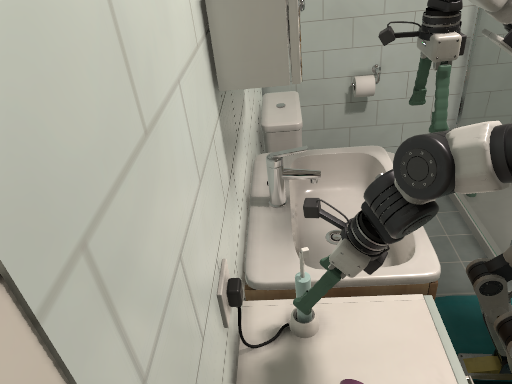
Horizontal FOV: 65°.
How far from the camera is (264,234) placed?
1030 millimetres

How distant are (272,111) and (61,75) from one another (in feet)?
5.202

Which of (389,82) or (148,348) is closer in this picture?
(148,348)

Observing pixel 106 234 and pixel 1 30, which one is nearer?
pixel 1 30

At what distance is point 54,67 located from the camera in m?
0.228

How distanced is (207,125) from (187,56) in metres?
0.132

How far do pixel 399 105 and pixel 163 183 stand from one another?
2.113 m

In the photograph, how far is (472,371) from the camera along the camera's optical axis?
1513 millimetres

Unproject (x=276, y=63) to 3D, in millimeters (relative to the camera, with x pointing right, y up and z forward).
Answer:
(36, 226, 711)

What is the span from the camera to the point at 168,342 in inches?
15.54

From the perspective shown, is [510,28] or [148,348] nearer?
[148,348]

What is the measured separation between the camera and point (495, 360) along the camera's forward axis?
151.6cm

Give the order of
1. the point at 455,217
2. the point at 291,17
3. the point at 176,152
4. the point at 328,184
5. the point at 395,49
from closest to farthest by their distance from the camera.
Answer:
1. the point at 176,152
2. the point at 291,17
3. the point at 328,184
4. the point at 395,49
5. the point at 455,217

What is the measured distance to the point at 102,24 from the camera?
11.51 inches

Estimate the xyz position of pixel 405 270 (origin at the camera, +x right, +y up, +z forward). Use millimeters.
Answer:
(326, -171, 882)

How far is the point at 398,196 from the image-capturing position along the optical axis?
0.514 metres

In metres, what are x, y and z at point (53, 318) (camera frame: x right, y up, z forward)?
(-0.106, -0.066, 0.212)

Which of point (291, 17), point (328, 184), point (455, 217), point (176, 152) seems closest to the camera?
point (176, 152)

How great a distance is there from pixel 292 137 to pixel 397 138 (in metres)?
0.961

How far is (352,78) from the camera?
2188 mm

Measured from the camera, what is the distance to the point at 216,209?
0.687m

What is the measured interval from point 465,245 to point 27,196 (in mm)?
2261

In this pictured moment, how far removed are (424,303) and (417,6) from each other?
5.489 ft
